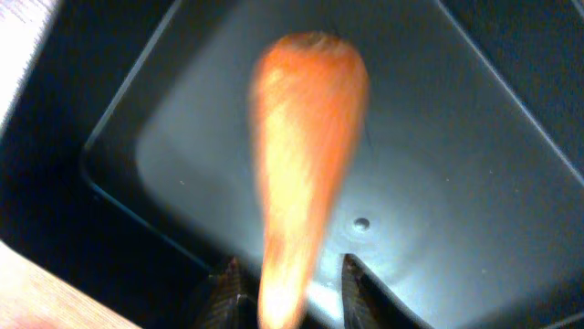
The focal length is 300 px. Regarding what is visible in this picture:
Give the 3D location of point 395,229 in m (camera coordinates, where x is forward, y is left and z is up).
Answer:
(0.149, -0.052, -0.032)

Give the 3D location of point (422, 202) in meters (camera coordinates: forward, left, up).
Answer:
(0.140, -0.061, -0.018)

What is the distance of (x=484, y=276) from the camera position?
15.6cm

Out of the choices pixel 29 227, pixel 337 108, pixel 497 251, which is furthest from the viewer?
pixel 497 251

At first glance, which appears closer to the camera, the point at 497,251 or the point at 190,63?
the point at 190,63

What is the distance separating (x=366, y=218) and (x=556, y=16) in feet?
0.349

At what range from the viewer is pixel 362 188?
0.459 feet

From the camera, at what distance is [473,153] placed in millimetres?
128

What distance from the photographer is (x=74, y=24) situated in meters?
0.087

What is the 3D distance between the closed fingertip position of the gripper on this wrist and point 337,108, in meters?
0.055

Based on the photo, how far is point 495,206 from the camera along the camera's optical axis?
5.41 inches

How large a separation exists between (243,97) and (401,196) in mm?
85

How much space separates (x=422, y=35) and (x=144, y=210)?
153mm

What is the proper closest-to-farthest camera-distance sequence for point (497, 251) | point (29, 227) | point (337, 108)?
point (337, 108) < point (29, 227) < point (497, 251)

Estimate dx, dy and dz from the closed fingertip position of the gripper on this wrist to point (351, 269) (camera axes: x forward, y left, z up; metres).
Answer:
(-0.015, -0.017, 0.005)

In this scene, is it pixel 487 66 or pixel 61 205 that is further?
pixel 61 205

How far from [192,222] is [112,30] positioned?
9.6 centimetres

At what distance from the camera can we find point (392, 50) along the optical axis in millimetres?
113

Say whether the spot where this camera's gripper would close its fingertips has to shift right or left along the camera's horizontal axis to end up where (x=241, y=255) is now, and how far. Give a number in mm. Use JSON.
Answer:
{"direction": "left", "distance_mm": 28}

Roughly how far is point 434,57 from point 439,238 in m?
0.088

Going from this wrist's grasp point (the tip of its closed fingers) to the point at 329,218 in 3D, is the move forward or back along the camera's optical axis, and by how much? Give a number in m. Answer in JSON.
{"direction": "forward", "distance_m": 0.053}

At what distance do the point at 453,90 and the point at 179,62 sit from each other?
0.365 feet

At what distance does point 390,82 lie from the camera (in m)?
0.118

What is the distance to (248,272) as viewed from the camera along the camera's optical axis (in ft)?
0.556

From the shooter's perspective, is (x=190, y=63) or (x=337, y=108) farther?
(x=190, y=63)

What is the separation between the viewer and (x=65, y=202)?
135mm

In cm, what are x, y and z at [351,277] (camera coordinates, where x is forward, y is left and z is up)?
(7.8, -1.5, -2.9)
